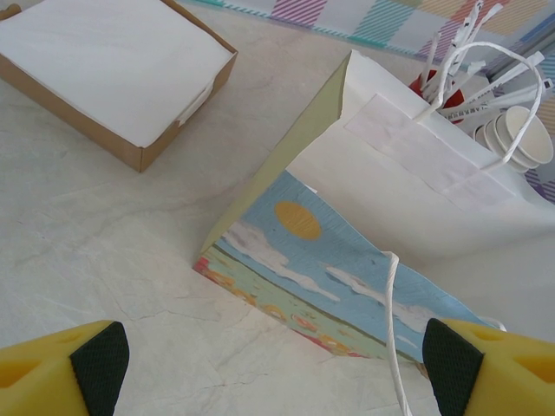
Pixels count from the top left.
**I'm trying to figure out if the point at [355, 26] or the bag at [347, 251] is closer to the camera. Which?**
The bag at [347, 251].

**I'm trying to figure out if the point at [94, 345] or the point at [229, 293] is closer to the camera. Which?**
The point at [94, 345].

**I'm trying to figure out if the point at [120, 133] or the point at [393, 55] is closer to the camera. Which?**
The point at [120, 133].

